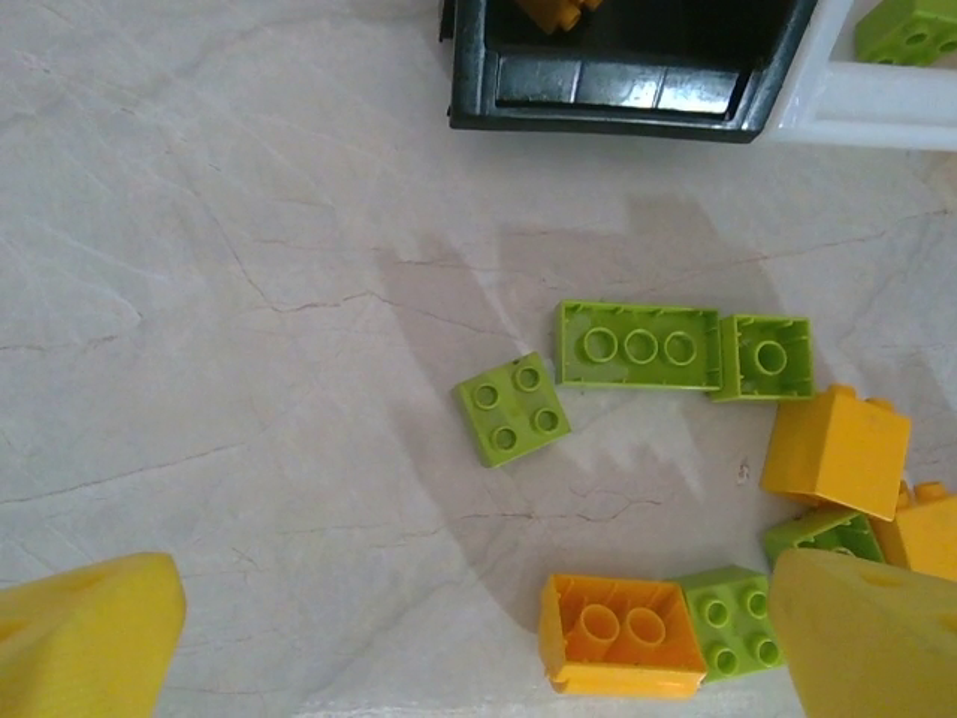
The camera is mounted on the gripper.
If y grows downward from the top of the photo, does the yellow-orange brick located at 839,445 have a smaller y than the green brick located at 725,599?
(A) no (B) yes
Answer: B
Which of the green lego located at 510,403 or the yellow-orange brick located at 839,445 could be slid right, as the camera sees it, without getting any closer to the other?
(A) the green lego (B) the yellow-orange brick
Answer: B
